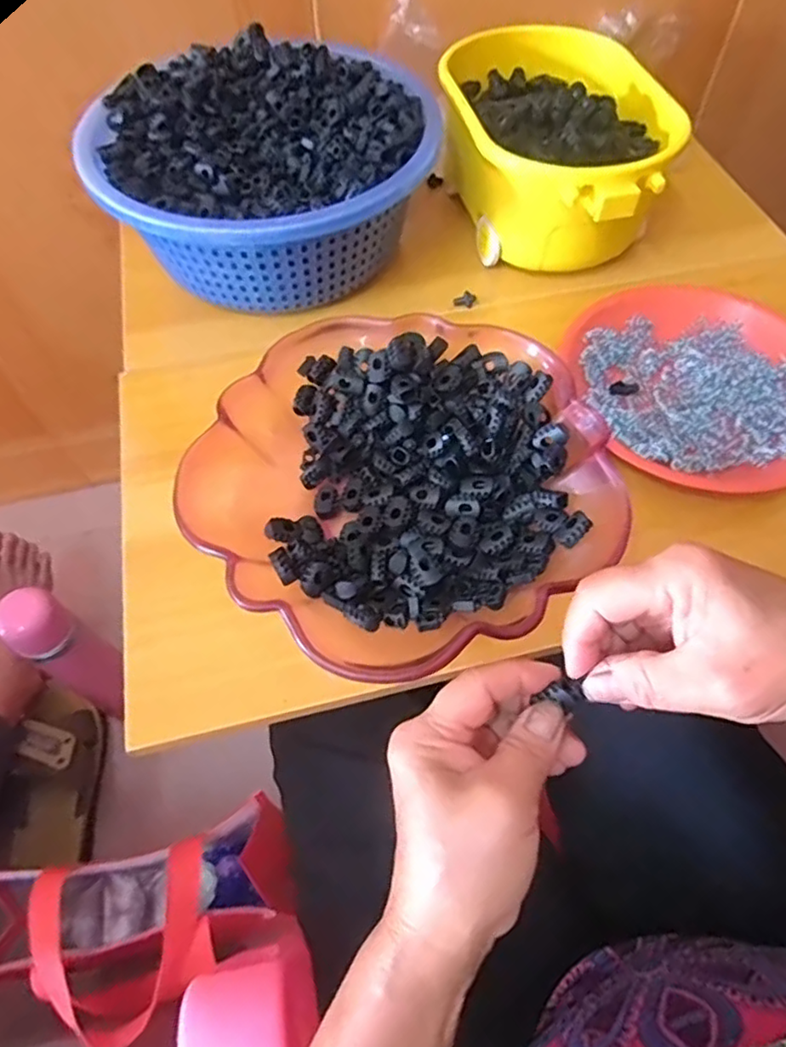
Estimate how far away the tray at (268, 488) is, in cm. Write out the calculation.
Edge pixels: (172, 503), (631, 506)
Actual size ~ 29.1 cm
Apparent size = sqrt((631 - 172)**2 + (506 - 503)**2) = 459 px
Focal length ~ 620 px
Distance from the camera = focal length * actual size / apparent size = 620 * 29.1 / 459 = 39.3 cm
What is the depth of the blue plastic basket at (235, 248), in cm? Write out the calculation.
Edge pixels: (70, 151), (440, 151)
Actual size ~ 30.8 cm
Apparent size = 440 - 70 = 370 px
Distance from the camera = focal length * actual size / apparent size = 620 * 30.8 / 370 = 51.6 cm
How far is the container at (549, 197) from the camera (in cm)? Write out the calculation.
Edge pixels: (445, 135), (691, 135)
Actual size ~ 21.6 cm
Apparent size = 691 - 445 = 246 px
Distance from the camera = focal length * actual size / apparent size = 620 * 21.6 / 246 = 54.4 cm
